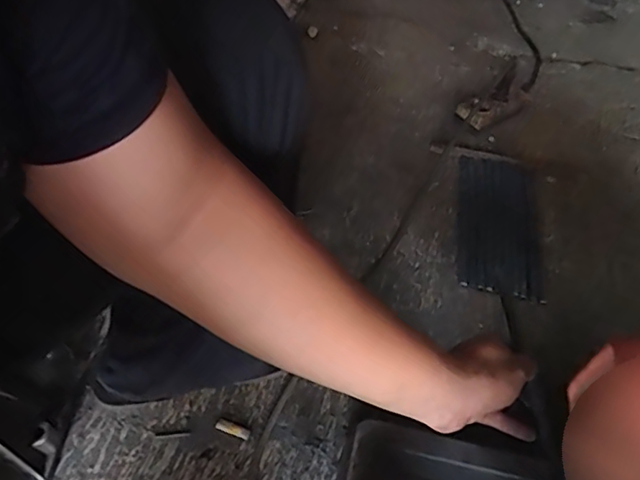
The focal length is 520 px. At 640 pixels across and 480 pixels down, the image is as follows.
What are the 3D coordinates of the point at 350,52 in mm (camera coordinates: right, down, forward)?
(68, -418, 1171)

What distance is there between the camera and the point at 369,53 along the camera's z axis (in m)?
1.14

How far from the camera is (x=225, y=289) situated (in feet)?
1.06

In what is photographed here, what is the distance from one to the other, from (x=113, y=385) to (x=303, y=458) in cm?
22.7

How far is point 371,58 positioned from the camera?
1.13 metres

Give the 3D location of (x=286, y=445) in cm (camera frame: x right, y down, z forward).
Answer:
(-3.8, 24.0, 61.5)

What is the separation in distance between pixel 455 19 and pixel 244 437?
1066 mm

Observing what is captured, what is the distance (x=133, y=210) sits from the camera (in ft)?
0.94

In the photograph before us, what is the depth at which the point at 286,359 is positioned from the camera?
0.36 metres

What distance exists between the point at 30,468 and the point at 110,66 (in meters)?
0.50

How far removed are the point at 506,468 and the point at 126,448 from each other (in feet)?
1.38

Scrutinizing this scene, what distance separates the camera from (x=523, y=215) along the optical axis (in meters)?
0.82

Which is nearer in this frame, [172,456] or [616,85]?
[172,456]

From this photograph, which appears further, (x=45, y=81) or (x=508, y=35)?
(x=508, y=35)

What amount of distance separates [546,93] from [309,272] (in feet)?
3.14

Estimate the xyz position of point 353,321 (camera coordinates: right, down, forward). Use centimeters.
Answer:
(2.3, 5.6, 36.1)

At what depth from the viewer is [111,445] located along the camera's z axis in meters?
0.61

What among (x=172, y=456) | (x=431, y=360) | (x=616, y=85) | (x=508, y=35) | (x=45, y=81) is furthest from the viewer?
(x=508, y=35)

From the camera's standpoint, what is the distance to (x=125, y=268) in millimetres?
318

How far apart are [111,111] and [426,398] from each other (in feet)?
0.94

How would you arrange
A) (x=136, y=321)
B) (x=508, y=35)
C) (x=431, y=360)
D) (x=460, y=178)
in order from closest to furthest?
(x=431, y=360) < (x=136, y=321) < (x=460, y=178) < (x=508, y=35)

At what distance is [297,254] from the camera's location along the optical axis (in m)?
0.34

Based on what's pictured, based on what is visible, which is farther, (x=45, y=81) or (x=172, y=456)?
(x=172, y=456)
